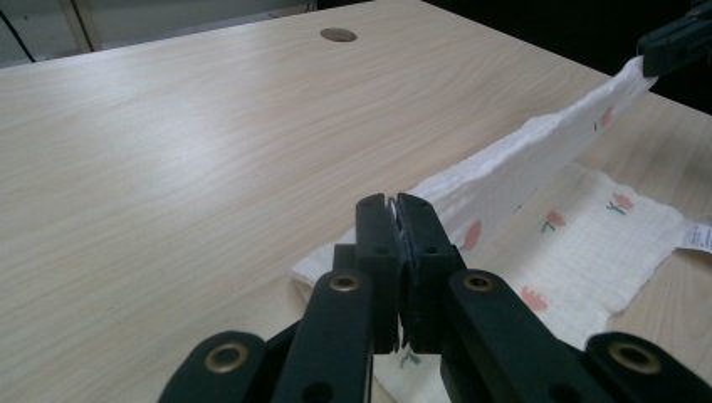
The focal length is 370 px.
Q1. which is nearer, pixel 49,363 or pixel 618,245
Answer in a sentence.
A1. Pixel 49,363 is the nearer one.

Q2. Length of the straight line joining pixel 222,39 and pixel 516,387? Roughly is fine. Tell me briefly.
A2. About 47 centimetres.

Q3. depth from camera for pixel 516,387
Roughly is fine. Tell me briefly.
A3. Somewhere near 5 centimetres.

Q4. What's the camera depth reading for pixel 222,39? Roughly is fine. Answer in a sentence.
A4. Its depth is about 43 centimetres.

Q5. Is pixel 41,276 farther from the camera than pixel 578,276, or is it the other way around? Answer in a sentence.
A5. That would be pixel 578,276.

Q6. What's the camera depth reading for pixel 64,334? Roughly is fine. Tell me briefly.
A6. Looks like 18 centimetres.

